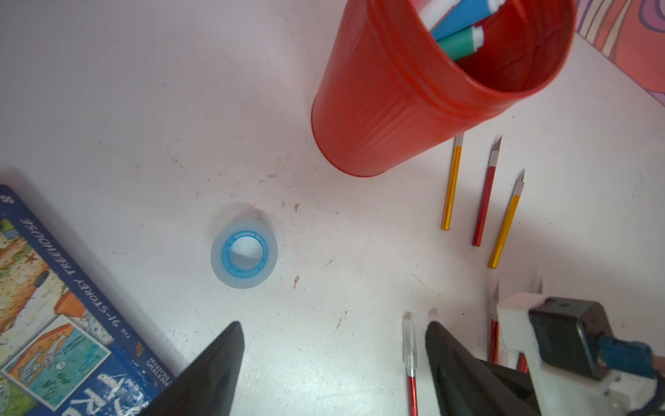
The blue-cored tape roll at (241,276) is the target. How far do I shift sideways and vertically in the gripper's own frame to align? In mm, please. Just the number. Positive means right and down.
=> -72, 41
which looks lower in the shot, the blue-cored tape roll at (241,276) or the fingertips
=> the fingertips
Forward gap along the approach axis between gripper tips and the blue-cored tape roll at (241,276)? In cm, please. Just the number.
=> 7.7
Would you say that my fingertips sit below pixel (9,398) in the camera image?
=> no
